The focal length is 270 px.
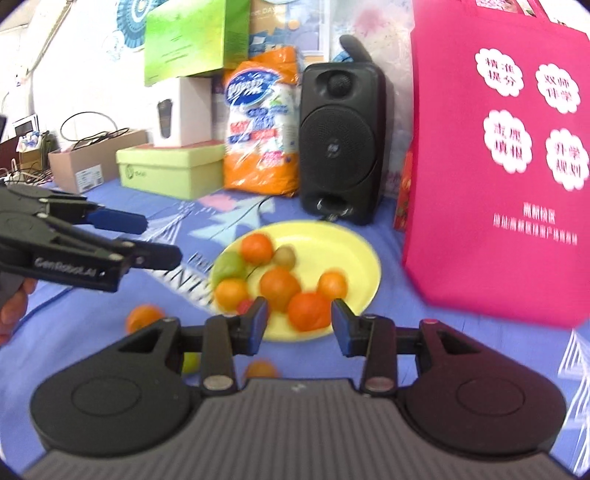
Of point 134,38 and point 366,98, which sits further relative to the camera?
point 134,38

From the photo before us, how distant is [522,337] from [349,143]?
0.357 metres

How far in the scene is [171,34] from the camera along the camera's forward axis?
0.469m

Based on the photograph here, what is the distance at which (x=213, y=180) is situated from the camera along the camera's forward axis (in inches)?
21.73

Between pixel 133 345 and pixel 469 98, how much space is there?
0.368 metres

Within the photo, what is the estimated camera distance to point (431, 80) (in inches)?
10.42

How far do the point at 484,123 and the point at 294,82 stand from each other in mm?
372

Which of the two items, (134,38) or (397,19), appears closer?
(397,19)

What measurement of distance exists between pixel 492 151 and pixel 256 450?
13.11 inches

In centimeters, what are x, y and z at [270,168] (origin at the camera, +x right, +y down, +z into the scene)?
(-5.1, -12.7, 50.1)

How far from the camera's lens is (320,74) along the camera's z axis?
1.251 ft

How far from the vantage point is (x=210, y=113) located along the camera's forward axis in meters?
0.593

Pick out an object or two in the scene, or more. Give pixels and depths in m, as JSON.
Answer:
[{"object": "small orange", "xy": [332, 284], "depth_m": 0.271}, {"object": "yellow plate", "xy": [363, 255], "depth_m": 0.337}, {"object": "small brown fruit", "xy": [285, 257], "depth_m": 0.341}]

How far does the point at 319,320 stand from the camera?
24.3cm

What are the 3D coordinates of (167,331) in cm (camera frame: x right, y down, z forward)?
(-4.2, 3.0, 7.7)

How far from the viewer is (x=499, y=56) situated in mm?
226

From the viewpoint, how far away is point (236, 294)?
10.69 inches

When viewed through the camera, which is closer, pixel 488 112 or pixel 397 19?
pixel 488 112
